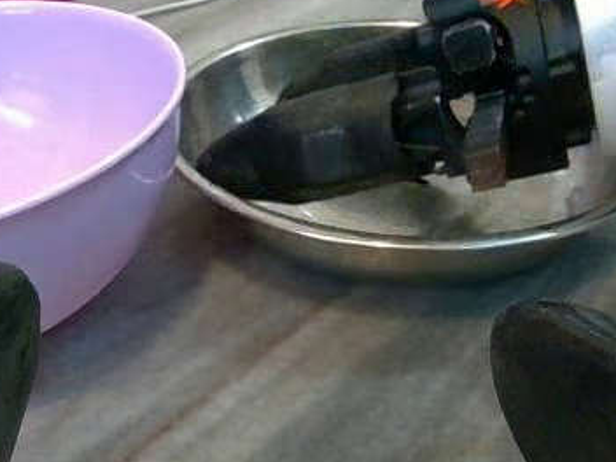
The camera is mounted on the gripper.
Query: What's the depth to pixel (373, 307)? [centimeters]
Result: 19.8 centimeters
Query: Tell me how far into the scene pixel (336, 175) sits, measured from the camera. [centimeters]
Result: 20.0 centimeters
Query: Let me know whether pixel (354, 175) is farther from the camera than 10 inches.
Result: No
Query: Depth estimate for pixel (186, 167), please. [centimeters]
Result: 20.3 centimeters
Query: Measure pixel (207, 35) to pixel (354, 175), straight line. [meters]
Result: 0.209 meters
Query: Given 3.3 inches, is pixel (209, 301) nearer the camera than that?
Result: No
